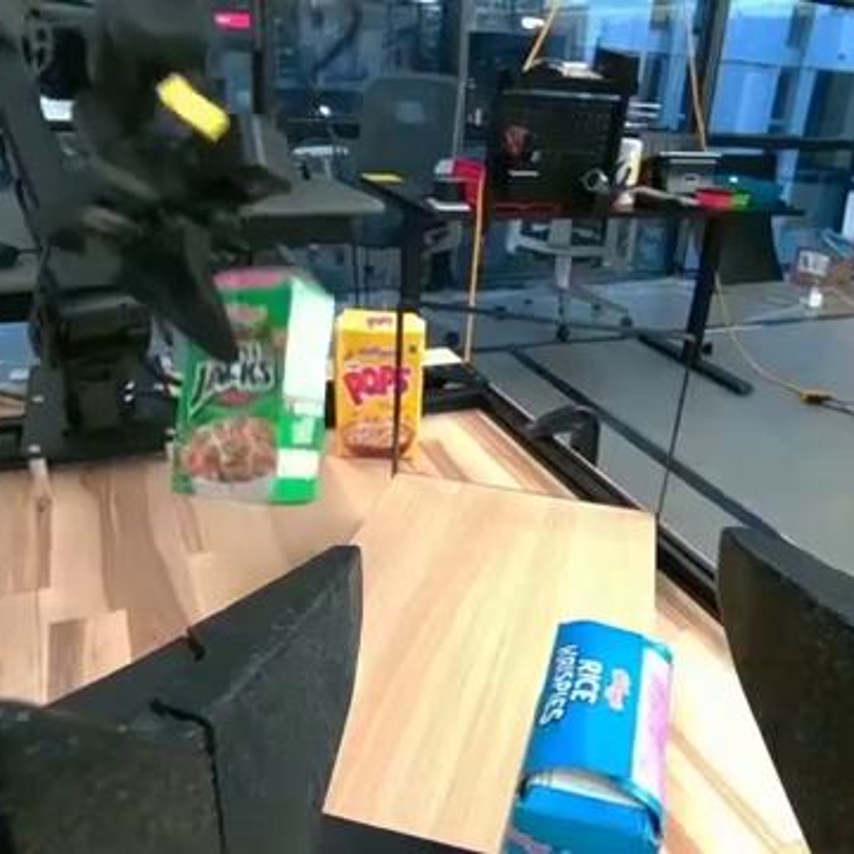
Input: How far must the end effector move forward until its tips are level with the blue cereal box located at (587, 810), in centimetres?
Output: ~4.4 centimetres
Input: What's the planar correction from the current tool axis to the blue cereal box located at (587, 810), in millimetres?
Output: 17 millimetres to the right, 94 millimetres down
